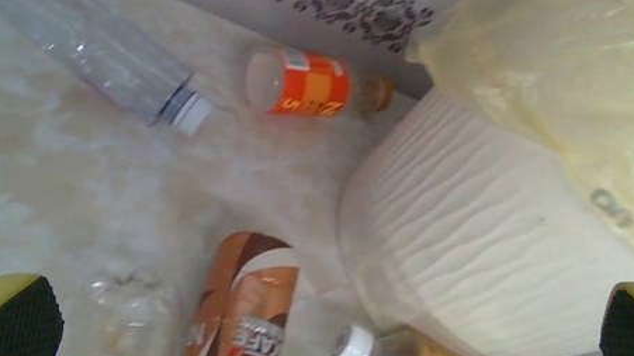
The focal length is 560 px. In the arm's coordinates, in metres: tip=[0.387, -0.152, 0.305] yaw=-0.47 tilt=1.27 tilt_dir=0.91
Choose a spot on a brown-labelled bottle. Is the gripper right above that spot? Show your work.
Brown-labelled bottle: at (243, 324)
Where the gripper would land: below the image
Offset right in the image ≈ 0.085 m
Offset up in the image ≈ 0.091 m
Image right, in the arm's axes = (cos(yaw), sin(yaw)) = (cos(-0.47), sin(-0.47)) = (0.892, -0.453)
Image up, in the arm's axes = (-sin(yaw), cos(yaw)) = (0.453, 0.892)
Move = offset right · image right + offset up · image up = 0.085 · (0.892, -0.453) + 0.091 · (0.453, 0.892) = (0.117, 0.043) m
Goal = tip + move = (0.387, -0.152) + (0.117, 0.043) = (0.504, -0.109) m
Length of the move = √(0.117² + 0.043²) = 0.125 m
Lined up (within 0.02 m)? 0.125 ≥ 0.02, so no
